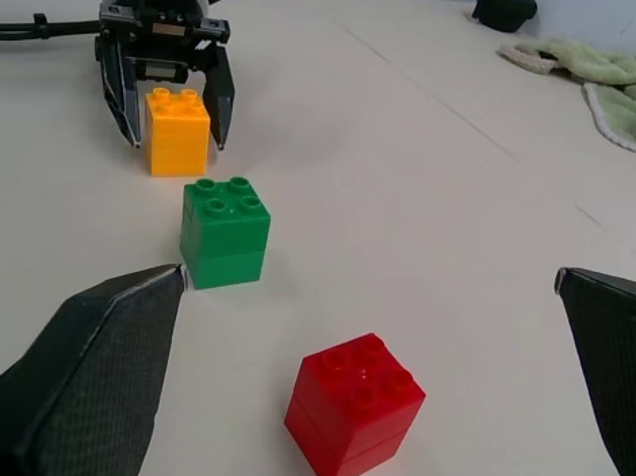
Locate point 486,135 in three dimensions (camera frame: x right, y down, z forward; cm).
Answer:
(14.7, -8.9, 45.8)

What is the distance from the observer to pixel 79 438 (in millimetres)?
62

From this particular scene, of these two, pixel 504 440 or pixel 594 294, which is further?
pixel 504 440

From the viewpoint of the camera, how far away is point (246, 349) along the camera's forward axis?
0.221m

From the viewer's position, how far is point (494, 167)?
1.349 ft

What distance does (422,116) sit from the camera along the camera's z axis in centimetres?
46.1

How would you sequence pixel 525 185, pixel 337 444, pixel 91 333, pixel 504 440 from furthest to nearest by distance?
1. pixel 525 185
2. pixel 504 440
3. pixel 337 444
4. pixel 91 333

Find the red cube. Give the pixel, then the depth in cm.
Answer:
(355,407), 16.0 cm

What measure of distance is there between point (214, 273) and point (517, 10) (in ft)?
2.456

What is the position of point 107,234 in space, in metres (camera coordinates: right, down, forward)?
(-0.101, -0.002, 0.262)

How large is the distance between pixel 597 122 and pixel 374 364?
490 mm

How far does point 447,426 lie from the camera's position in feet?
0.678

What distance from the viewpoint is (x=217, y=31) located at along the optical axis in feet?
1.079

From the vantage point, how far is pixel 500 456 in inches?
7.86

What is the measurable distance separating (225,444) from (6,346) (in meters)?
0.090

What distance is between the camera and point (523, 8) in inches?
31.34

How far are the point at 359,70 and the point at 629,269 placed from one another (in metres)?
0.307

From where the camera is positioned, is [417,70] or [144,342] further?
[417,70]
